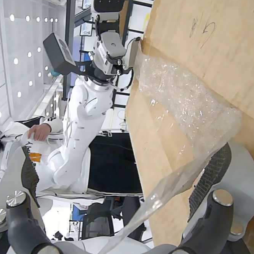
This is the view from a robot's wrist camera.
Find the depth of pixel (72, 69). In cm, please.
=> Somewhere near 32.5 cm.
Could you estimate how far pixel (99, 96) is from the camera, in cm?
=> Approximately 43.3 cm.
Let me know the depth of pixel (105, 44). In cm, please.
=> Estimated at 33.3 cm.
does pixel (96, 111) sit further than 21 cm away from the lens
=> yes
